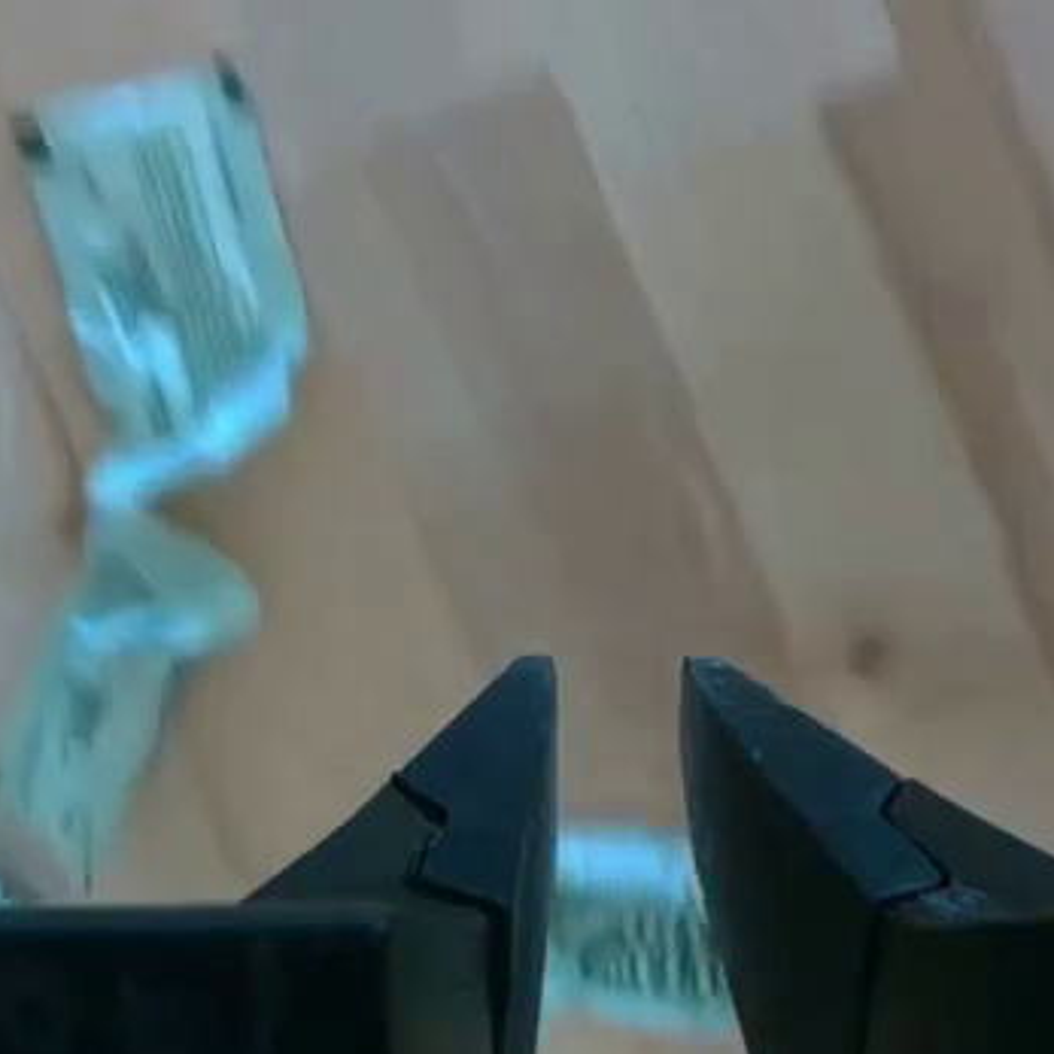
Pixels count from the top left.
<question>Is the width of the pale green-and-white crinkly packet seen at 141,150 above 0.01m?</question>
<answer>yes</answer>
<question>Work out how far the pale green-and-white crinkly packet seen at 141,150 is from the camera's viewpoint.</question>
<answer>roughly 14.0cm</answer>
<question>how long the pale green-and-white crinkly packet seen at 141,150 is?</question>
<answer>roughly 5.7cm</answer>
